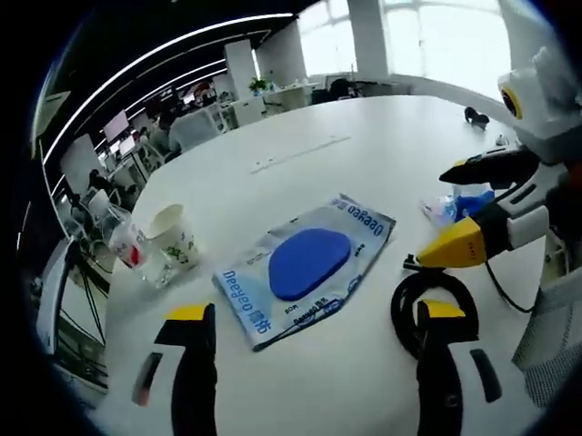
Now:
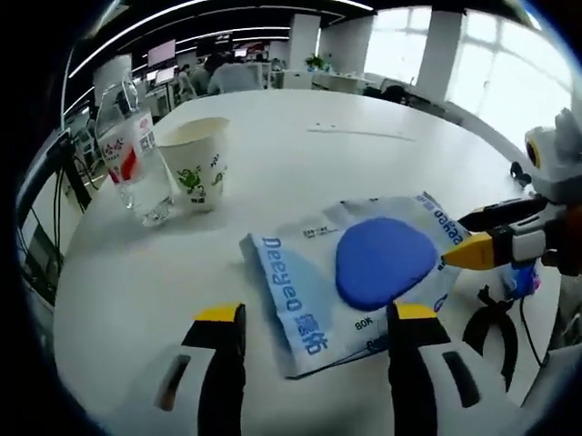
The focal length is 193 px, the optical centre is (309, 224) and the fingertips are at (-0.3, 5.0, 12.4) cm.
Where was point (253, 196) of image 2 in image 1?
[217, 246]
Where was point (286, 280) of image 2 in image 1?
[241, 294]
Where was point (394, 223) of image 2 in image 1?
[312, 232]
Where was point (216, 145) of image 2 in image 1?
[180, 227]
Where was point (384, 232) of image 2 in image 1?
[303, 241]
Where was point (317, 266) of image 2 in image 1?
[259, 280]
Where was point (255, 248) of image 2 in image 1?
[219, 281]
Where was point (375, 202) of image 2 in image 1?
[295, 221]
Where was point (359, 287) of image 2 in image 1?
[286, 286]
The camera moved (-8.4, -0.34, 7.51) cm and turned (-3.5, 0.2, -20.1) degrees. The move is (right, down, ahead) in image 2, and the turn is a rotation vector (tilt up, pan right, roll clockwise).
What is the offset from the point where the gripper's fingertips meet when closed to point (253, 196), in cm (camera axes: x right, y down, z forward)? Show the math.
Same point in image 1: (217, 246)
Lens distortion: too large to triangulate
Estimated depth ≈ 20.3 cm
Right of the camera ≈ -6.2 cm
Down from the camera ≈ -3.0 cm
Offset = (right, down, depth) − fingertips = (-6.2, -3.0, 20.3) − (-0.3, 5.0, 12.4) = (-5.9, -8.0, 7.9) cm
Would the fingertips close on that exact spot? no
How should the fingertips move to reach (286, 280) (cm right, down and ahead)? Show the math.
Same point in image 1: (241, 294)
Lens distortion: too large to triangulate
Estimated depth ≈ 12.9 cm
Right of the camera ≈ -1.6 cm
Down from the camera ≈ 3.9 cm
Offset = (right, down, depth) − fingertips = (-1.6, 3.9, 12.9) − (-0.3, 5.0, 12.4) = (-1.3, -1.1, 0.5) cm
Would the fingertips close on that exact spot? maybe
